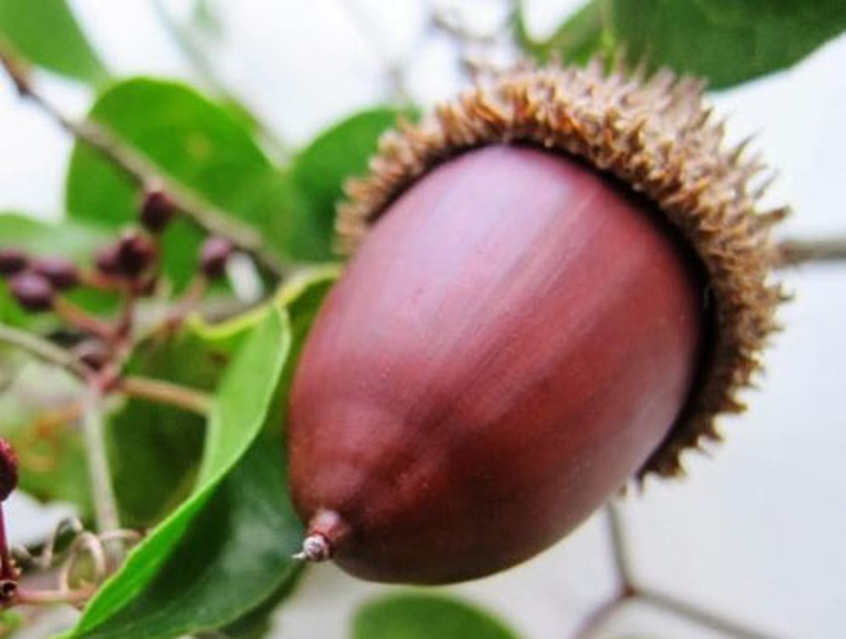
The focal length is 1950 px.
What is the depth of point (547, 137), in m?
0.101
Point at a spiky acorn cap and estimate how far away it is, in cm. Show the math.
Position in the image: (638, 158)
Opposite edges: (466, 93), (780, 300)
Size in the image = √((780 − 466)² + (300 − 93)²) = 376 px
Physical size ≈ 2.0 cm
Distance from the camera = focal length × physical size / size in the image = 1950 × 2.0 / 376 = 10.4 cm
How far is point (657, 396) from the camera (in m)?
0.098
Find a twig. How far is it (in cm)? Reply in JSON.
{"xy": [98, 462], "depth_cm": 10.7}
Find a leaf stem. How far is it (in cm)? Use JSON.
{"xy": [166, 393], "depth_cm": 11.6}
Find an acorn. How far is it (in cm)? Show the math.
Position in the image: (527, 323)
Opposite edges: (329, 557), (704, 105)
Size in the image = √((704 − 329)² + (557 − 105)²) = 587 px
Physical size ≈ 2.9 cm
Distance from the camera = focal length × physical size / size in the image = 1950 × 2.9 / 587 = 9.6 cm
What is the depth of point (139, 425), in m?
0.124
